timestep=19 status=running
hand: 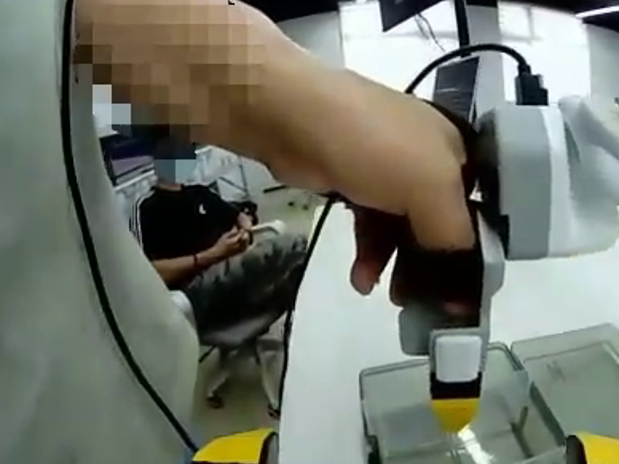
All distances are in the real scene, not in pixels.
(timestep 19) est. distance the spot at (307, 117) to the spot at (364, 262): 3 inches
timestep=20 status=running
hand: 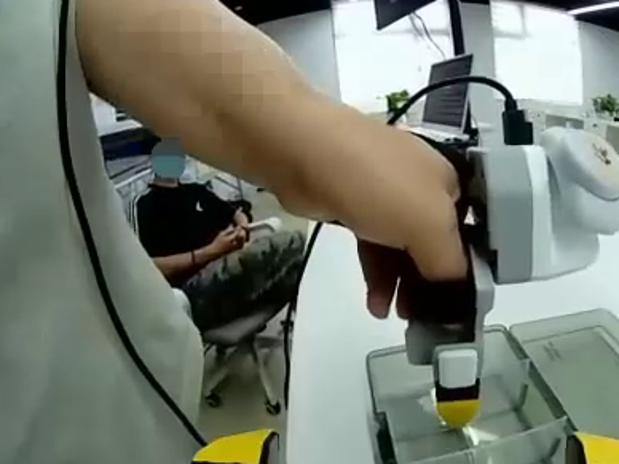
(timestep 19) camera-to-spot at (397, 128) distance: 5 inches
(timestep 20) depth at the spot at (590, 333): 8 inches
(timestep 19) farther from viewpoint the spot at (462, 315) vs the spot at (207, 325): The spot at (207, 325)
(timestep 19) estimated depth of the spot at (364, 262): 7 inches
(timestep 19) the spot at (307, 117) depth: 5 inches
